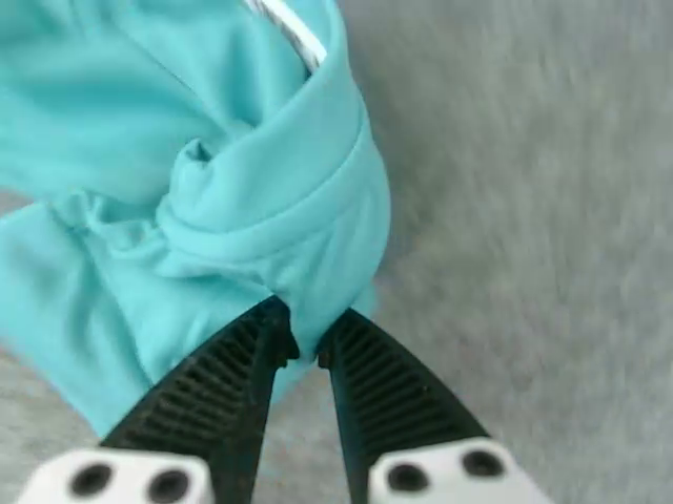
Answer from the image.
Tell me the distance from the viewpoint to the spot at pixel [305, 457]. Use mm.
226
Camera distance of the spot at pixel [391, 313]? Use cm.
20.8
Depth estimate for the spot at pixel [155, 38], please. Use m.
0.154
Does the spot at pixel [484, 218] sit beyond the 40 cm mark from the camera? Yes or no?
No.
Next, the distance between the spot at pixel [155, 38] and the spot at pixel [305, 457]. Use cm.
18.7
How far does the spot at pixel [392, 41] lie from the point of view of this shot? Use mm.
176
